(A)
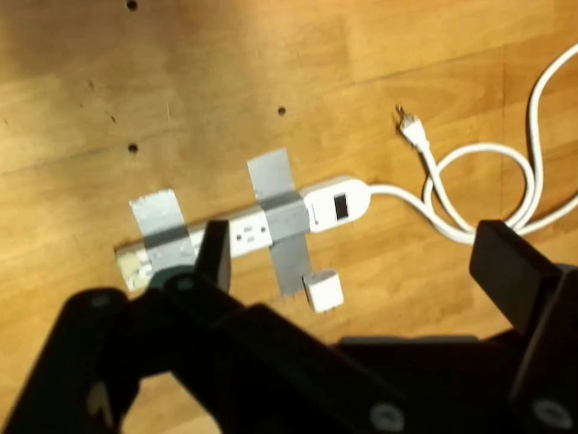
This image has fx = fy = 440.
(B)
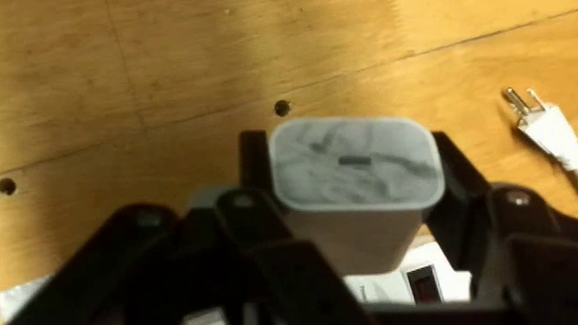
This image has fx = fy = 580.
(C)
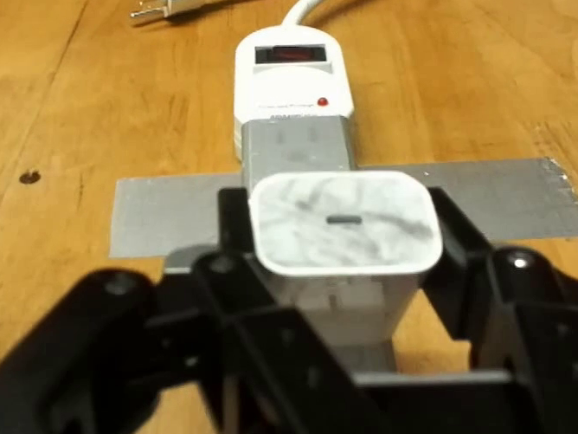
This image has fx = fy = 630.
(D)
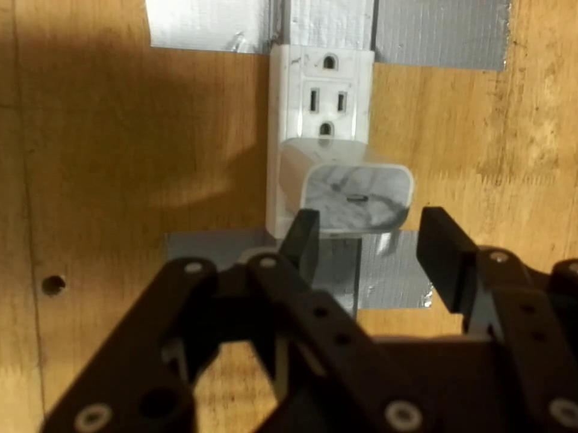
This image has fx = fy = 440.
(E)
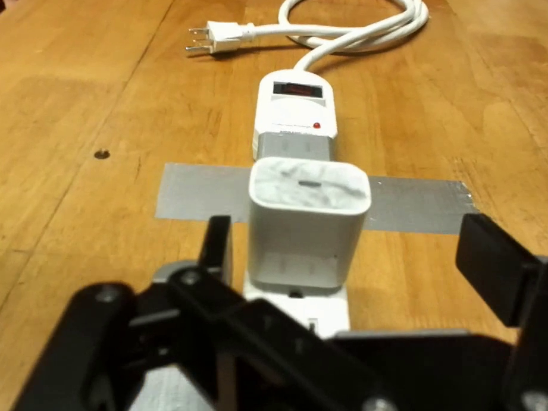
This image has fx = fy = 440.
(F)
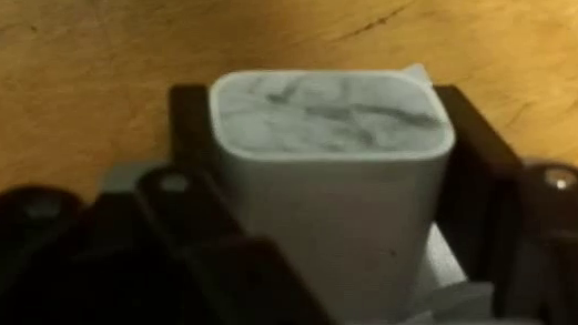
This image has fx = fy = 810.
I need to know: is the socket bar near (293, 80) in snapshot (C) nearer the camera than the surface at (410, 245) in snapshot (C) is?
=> no
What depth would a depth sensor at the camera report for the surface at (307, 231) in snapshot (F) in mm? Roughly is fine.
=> 153
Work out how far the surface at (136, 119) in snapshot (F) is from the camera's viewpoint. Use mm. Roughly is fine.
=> 209
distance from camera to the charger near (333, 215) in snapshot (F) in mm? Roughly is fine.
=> 152
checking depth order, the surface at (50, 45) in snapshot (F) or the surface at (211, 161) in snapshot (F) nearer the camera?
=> surface at (211, 161) in snapshot (F)
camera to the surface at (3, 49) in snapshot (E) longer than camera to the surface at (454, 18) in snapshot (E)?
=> no
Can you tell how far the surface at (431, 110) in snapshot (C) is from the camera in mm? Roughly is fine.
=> 318
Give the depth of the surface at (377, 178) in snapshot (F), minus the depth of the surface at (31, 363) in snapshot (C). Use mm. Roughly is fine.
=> 57
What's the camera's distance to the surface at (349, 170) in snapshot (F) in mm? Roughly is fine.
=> 146
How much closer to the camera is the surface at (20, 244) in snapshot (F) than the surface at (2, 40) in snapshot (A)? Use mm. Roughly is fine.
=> 265
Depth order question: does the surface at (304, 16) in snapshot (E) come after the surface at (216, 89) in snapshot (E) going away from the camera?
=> yes
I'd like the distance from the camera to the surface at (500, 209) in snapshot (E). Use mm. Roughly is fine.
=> 269
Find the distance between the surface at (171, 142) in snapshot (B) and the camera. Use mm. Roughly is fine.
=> 321
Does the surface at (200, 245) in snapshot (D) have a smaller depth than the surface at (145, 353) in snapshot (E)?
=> no
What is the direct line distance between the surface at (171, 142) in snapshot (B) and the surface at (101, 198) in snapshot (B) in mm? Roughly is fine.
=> 49
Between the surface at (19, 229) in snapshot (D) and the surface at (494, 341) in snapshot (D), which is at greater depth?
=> surface at (19, 229) in snapshot (D)
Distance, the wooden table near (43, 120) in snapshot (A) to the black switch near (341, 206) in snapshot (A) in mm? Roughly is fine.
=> 311
